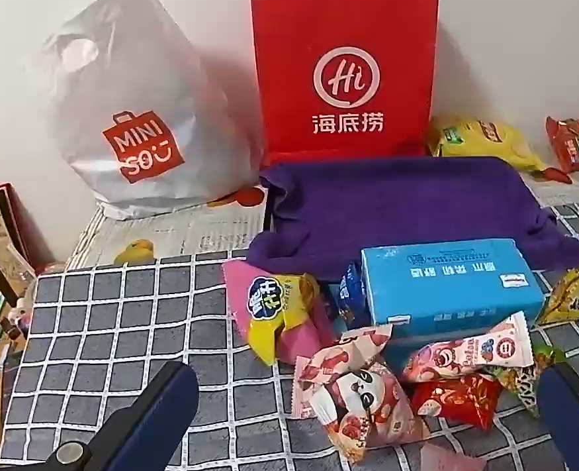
Operator: The spot at x=396, y=31 is how far from the camera (m)?
Robot: I'd say 0.442 m.
Operator: How far is the spot at x=51, y=388 from me, looking through this camera (m)?
Robot: 0.339 m, roughly.
Operator: is the spot at x=124, y=101 closer than 0.7 m to the camera
Robot: Yes
Operator: Measure the straight-line distance from the spot at x=511, y=124 to the spot at x=232, y=111. [m]
Robot: 0.481 m
